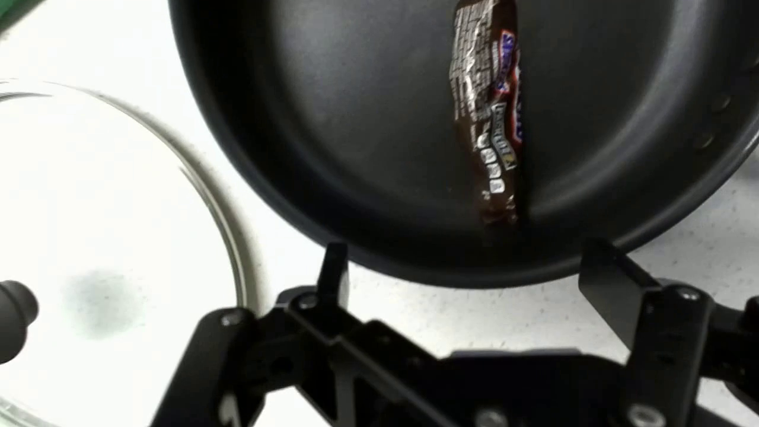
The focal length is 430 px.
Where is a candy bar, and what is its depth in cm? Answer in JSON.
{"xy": [488, 113], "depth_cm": 22.4}
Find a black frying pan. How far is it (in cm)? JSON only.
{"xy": [356, 83], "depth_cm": 25.2}
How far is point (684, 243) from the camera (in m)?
0.259
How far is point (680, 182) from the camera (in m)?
0.207
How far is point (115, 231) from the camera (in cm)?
30.4
